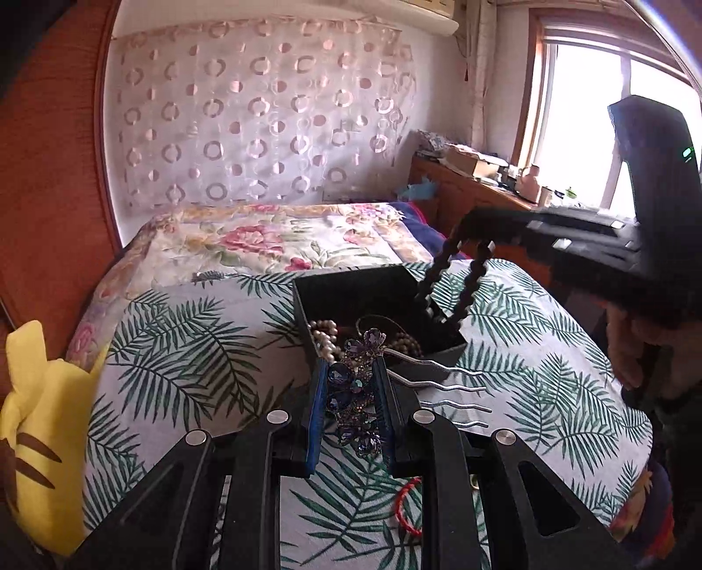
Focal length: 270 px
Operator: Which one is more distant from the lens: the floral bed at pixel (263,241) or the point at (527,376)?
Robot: The floral bed at pixel (263,241).
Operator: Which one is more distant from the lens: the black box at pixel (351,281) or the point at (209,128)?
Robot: The point at (209,128).
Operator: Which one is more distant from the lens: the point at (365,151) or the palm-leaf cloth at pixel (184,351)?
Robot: The point at (365,151).
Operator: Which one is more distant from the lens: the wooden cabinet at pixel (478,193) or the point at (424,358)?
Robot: The wooden cabinet at pixel (478,193).
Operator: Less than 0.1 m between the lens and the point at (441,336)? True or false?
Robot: False.
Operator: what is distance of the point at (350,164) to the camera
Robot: 1.933 m.
